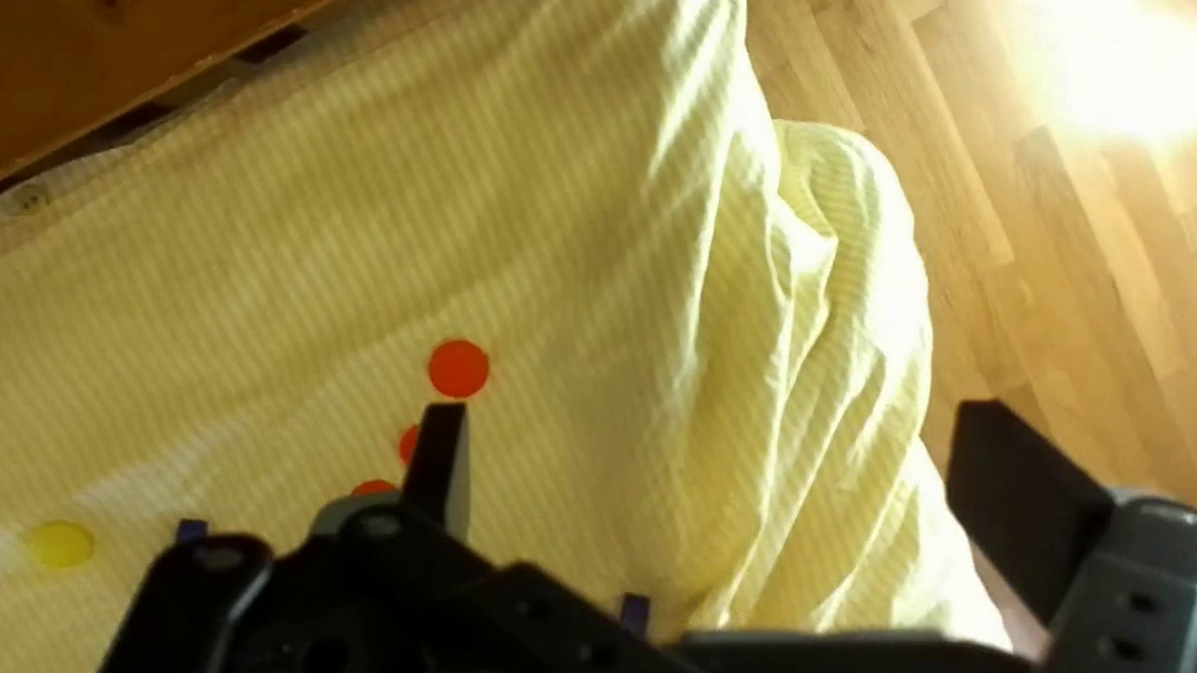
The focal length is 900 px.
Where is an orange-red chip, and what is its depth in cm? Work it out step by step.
Pixel: (458, 364)
Edge pixels: (428, 369), (488, 369)
Apparent size = 488 - 428 = 60 px
Actual size ≈ 3.3 cm
Depth = focal length · actual size / apparent size = 900 · 3.3 / 60 = 49.5 cm
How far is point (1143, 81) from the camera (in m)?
1.274
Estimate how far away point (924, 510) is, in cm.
55.7
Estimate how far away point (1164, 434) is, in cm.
138.3
